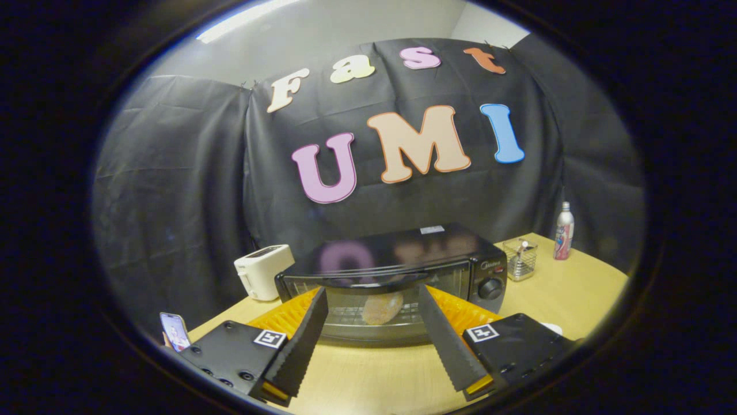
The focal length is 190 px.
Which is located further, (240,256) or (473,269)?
(240,256)

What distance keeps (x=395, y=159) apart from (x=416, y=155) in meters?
0.084

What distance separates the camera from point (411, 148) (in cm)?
69.0

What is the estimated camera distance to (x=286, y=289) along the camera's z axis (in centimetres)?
24.8

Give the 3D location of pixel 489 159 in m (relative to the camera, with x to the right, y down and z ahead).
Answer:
(0.476, -0.262, 0.637)

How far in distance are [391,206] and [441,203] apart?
0.200 metres

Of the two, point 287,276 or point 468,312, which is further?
point 287,276

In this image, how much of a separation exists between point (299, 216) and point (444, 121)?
805 millimetres

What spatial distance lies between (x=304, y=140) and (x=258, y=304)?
809 millimetres

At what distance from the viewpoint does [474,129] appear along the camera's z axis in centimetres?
62.4

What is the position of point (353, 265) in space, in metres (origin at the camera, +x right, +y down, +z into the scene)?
(-0.029, 0.084, 0.266)

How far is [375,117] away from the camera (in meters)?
0.694

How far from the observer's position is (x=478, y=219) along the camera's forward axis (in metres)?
0.692

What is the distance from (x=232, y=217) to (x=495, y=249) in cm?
102.2

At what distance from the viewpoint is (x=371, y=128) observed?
708mm

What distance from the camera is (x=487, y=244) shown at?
243 mm

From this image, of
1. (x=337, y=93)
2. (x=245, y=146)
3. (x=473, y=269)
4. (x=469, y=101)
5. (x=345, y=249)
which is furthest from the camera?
(x=245, y=146)

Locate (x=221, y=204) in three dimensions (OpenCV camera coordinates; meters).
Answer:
(-0.738, -0.057, 0.698)

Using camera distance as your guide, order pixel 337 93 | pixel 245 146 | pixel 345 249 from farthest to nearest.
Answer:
pixel 245 146 → pixel 337 93 → pixel 345 249

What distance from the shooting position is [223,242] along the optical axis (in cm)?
68.3

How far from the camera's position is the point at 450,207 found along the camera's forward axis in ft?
2.322

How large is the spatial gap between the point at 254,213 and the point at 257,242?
7.23 inches

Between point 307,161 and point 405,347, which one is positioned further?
point 307,161
